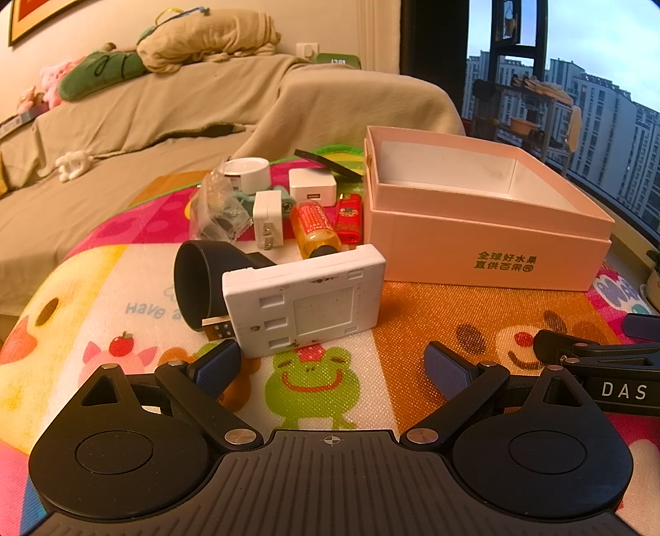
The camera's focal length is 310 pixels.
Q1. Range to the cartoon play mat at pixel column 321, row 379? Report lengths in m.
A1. Approximately 0.148 metres.

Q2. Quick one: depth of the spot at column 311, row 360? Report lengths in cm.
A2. It's about 15.7 centimetres away.

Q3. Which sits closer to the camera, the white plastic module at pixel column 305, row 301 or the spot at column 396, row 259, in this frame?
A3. The white plastic module at pixel column 305, row 301, I think.

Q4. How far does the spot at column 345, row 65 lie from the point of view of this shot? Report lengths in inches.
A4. Estimated at 32.7 inches.

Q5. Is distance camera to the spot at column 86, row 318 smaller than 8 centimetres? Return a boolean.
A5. False

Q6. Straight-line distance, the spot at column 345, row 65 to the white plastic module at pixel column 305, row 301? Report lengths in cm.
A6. roughly 96.7 centimetres

